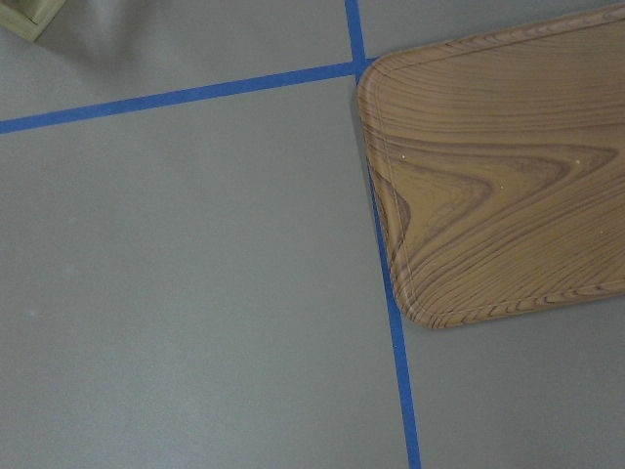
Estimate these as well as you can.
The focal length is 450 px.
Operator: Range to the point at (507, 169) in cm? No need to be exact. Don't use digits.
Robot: thirty-four centimetres
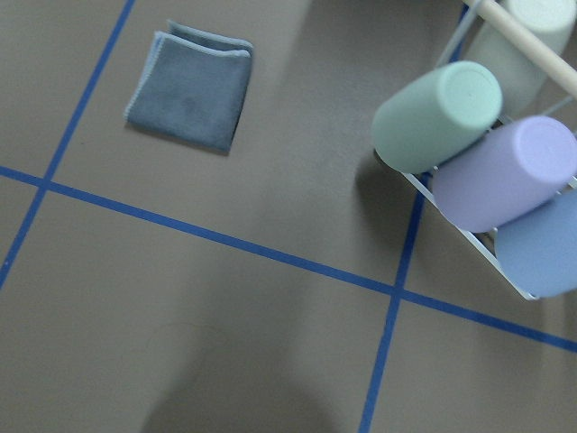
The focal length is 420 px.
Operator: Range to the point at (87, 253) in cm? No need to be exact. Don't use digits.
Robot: forty-five centimetres
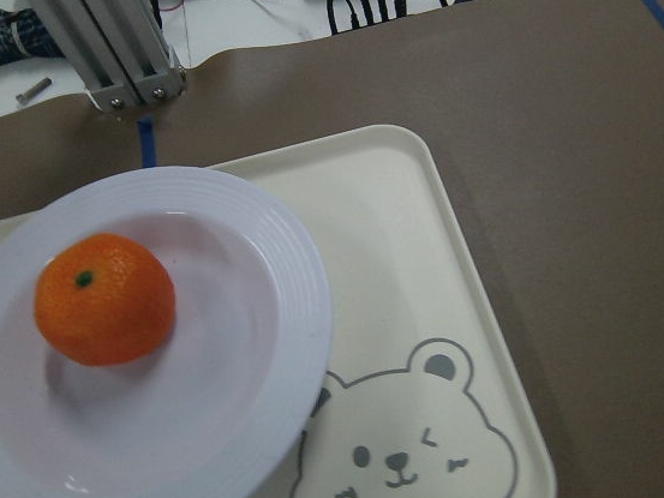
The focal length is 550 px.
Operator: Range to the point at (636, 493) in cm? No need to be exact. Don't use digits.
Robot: twenty-seven centimetres
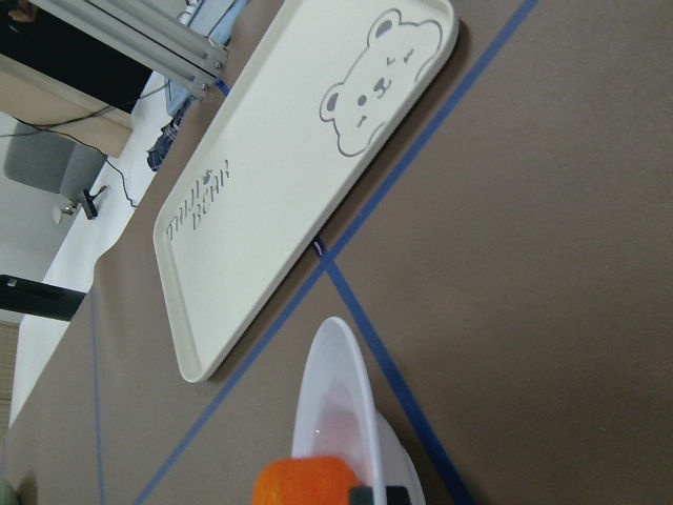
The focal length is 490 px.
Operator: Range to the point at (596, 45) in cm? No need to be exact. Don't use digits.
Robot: twenty-five centimetres
